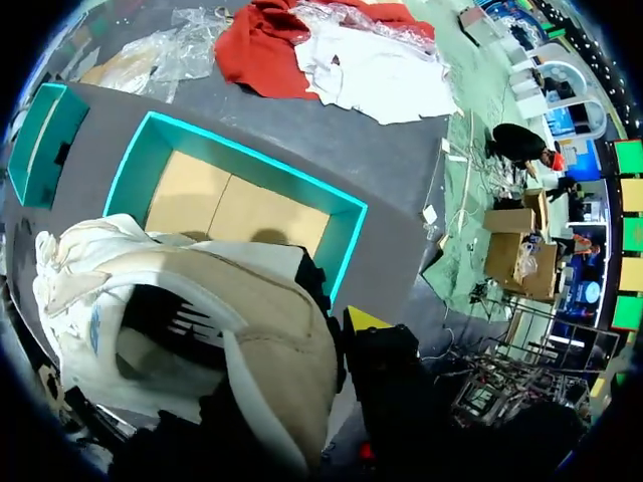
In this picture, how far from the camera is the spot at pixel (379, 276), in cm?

Roughly 47.6 cm.

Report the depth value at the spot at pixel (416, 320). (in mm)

It's roughly 1473 mm from the lens.

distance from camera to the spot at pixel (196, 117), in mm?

Its depth is about 345 mm.

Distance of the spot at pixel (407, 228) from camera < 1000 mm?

yes

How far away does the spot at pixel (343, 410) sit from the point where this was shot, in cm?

About 45.5 cm.

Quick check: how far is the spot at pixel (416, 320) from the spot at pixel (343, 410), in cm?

Roughly 123.8 cm.

